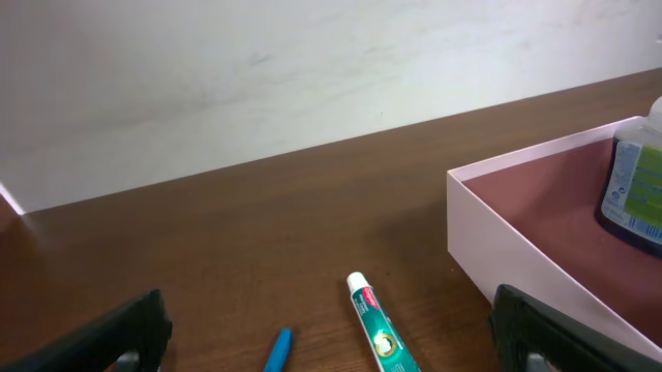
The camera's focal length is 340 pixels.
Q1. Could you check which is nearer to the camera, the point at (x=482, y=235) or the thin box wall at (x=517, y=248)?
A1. the thin box wall at (x=517, y=248)

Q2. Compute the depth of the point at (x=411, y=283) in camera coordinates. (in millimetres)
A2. 309 millimetres

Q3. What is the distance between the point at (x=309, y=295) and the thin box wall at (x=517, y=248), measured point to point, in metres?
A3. 0.186 metres

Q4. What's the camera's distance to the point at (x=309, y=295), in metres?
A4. 0.319 metres

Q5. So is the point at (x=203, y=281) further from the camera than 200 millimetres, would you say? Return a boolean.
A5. true

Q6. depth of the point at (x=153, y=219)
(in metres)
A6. 0.499 metres

